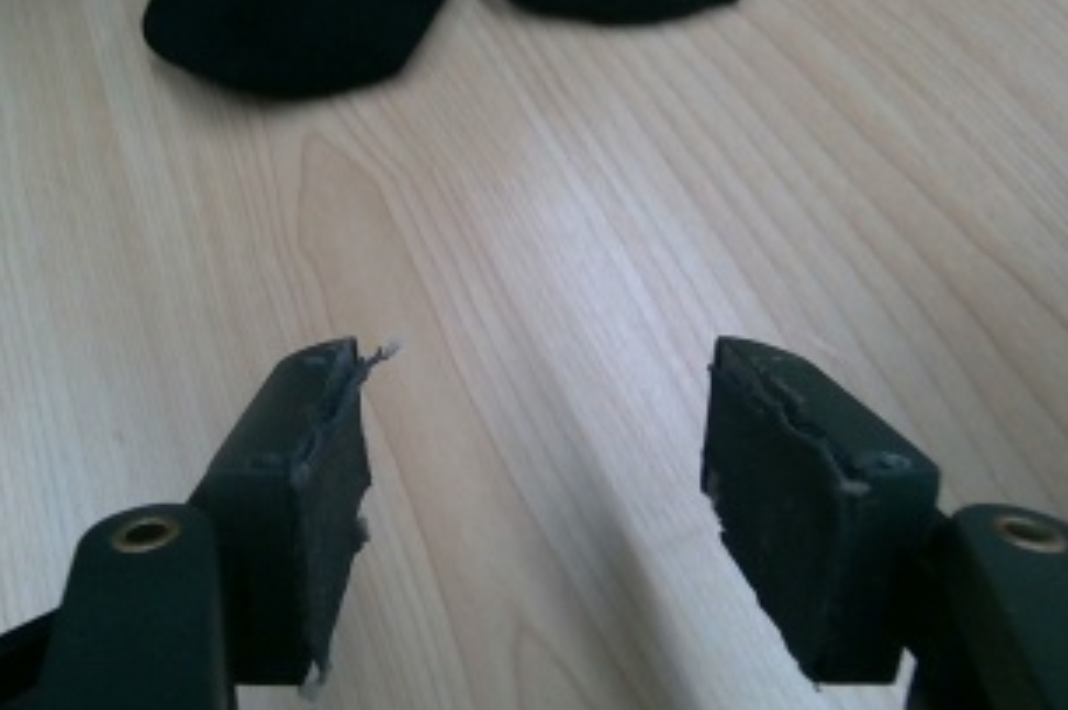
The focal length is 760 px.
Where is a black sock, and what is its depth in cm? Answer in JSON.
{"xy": [292, 15], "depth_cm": 19.6}
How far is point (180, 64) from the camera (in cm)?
19.7
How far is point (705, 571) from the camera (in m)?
0.14
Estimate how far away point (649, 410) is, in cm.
15.6
